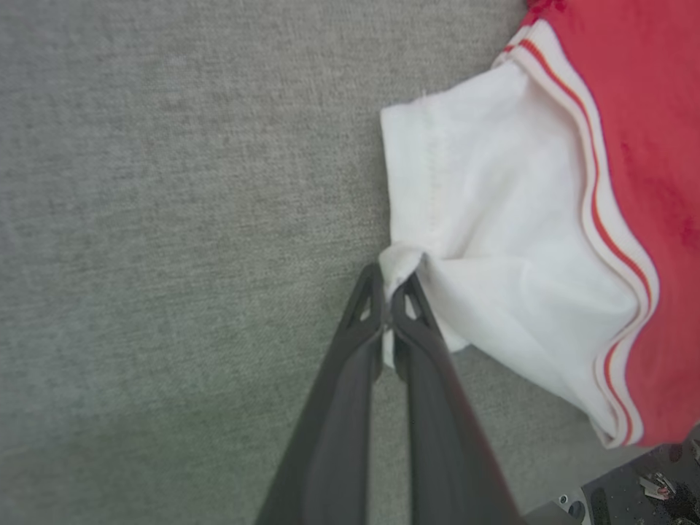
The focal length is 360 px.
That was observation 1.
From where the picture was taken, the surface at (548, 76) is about 10.7 centimetres away.
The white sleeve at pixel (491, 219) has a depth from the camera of 11.0 centimetres.
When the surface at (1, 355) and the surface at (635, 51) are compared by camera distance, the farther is the surface at (635, 51).
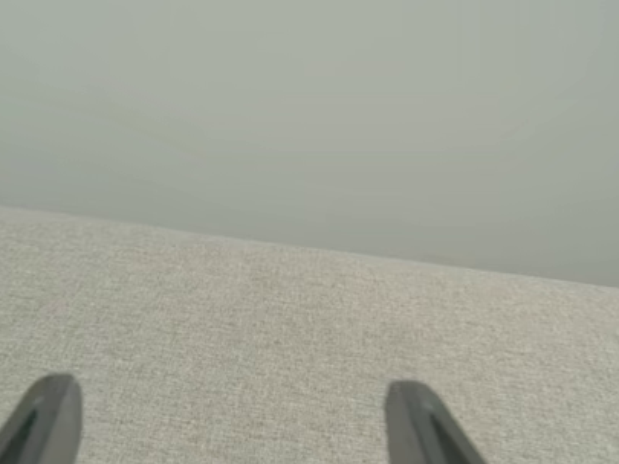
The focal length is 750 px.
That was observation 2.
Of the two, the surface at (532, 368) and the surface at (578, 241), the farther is the surface at (578, 241).
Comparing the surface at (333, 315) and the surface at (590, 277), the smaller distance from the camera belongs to the surface at (333, 315).
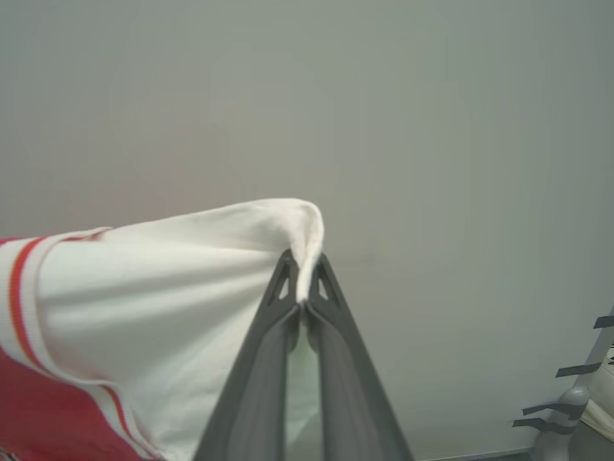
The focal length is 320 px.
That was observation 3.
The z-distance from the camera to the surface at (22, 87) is 22.2 centimetres.
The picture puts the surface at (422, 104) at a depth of 25.0 centimetres.
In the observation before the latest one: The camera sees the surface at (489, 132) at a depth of 64.8 centimetres.
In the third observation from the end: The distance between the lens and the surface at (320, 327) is 10.8 centimetres.
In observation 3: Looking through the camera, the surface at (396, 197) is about 28.6 centimetres away.
